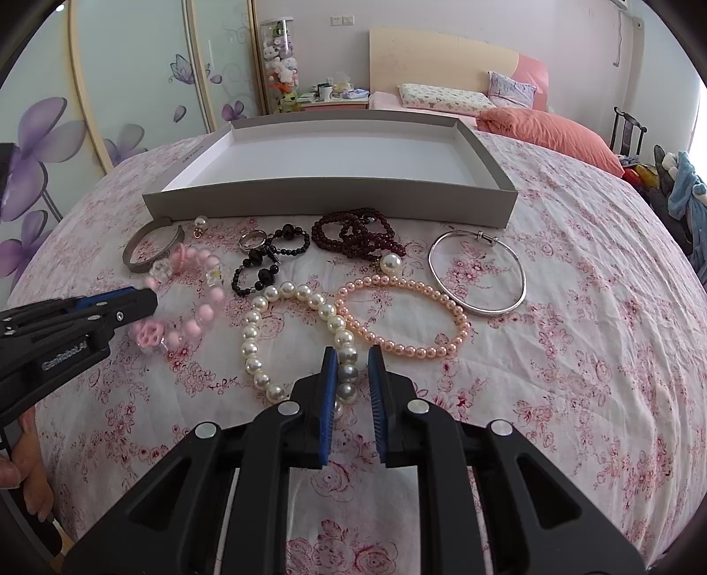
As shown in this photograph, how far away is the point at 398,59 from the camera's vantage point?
1.45m

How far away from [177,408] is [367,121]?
364mm

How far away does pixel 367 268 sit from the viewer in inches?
6.58

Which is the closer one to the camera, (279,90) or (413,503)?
(413,503)

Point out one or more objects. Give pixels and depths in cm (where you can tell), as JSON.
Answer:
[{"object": "thin silver bangle", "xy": [499, 305]}, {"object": "white pearl bracelet", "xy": [252, 350]}, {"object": "empty grey tray", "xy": [332, 199], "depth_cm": 18.7}, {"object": "pink bead bracelet", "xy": [195, 327]}, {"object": "peach pearl bracelet", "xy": [398, 345]}, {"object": "ring", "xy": [253, 239]}]

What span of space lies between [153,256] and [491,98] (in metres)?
2.20

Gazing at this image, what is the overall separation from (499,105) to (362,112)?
1.85 meters

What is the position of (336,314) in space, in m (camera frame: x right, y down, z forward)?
(-0.008, 0.014, 0.143)

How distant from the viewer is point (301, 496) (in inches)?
3.43

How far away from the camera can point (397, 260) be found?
157 millimetres

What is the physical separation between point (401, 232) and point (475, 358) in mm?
100

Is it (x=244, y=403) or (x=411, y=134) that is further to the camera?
(x=411, y=134)

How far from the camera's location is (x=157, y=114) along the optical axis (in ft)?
2.67

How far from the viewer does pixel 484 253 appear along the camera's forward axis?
173mm

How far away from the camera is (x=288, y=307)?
5.88 inches

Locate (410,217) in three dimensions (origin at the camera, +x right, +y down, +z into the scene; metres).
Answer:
(0.042, -0.051, 0.194)

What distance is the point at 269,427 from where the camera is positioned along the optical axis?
63 mm

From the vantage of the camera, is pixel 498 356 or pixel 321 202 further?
pixel 321 202
